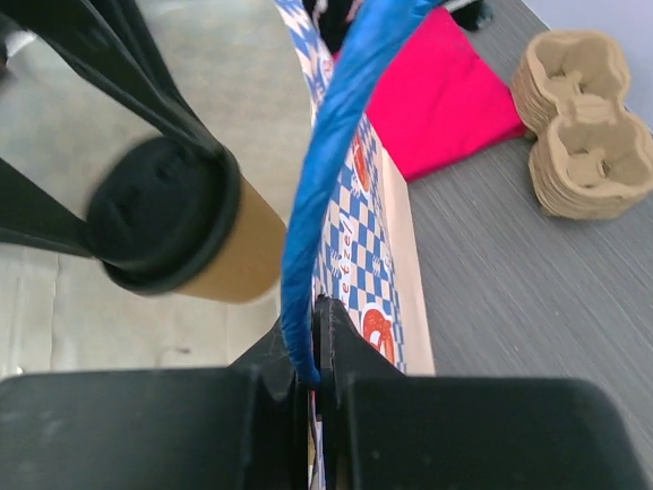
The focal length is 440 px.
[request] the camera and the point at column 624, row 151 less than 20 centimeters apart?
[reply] No.
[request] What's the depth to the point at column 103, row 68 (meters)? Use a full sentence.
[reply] The depth of the point at column 103, row 68 is 0.156 meters.
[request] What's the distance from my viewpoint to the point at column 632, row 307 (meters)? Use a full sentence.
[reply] From the lens, the point at column 632, row 307 is about 0.486 meters away.
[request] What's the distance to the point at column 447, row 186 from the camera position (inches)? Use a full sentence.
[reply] In camera coordinates, the point at column 447, row 186 has a depth of 21.2 inches.
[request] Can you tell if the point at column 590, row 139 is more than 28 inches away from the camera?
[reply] No.
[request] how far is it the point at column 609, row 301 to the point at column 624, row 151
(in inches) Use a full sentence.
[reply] The real-world distance between the point at column 609, row 301 and the point at column 624, row 151 is approximately 6.5 inches.
